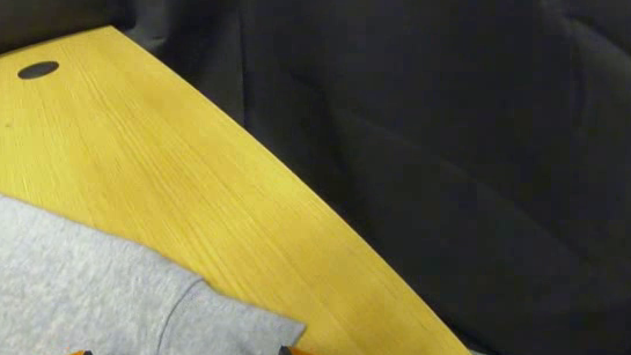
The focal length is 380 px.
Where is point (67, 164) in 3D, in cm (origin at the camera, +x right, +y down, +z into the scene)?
(-17.3, -1.3, 22.0)

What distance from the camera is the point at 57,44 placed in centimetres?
41.0

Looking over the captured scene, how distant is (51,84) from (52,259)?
0.852ft

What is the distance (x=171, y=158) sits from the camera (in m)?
0.247

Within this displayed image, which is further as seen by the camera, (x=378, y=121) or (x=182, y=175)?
(x=378, y=121)

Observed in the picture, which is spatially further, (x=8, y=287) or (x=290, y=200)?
(x=290, y=200)

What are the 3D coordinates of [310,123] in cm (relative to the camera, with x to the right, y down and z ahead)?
(-0.5, -11.6, 70.4)

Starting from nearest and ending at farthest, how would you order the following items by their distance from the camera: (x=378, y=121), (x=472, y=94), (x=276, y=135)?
(x=472, y=94) < (x=378, y=121) < (x=276, y=135)

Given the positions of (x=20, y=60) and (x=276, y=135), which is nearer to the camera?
(x=20, y=60)

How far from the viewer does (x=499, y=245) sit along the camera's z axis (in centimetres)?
56.1

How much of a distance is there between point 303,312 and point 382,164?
49.7 centimetres

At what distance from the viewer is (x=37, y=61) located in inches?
14.02

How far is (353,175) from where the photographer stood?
699 mm

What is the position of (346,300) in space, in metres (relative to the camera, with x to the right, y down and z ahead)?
(0.020, 0.072, 0.188)

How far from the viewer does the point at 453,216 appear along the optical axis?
23.58 inches

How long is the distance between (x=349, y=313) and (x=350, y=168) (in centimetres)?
52.8

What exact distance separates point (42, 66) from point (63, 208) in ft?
0.965

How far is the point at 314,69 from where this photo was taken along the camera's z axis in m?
0.640

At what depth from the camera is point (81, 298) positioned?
150 millimetres

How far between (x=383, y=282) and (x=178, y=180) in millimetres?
147

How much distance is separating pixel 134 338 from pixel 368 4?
565 millimetres

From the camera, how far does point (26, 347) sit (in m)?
0.119

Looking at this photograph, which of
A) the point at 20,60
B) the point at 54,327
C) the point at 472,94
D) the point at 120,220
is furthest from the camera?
the point at 472,94
